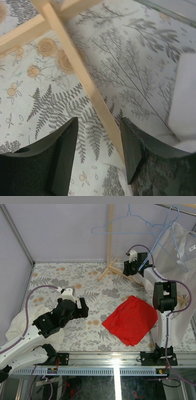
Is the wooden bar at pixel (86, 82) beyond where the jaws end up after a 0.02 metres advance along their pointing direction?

Yes

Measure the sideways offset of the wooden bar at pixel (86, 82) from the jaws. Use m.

0.015 left

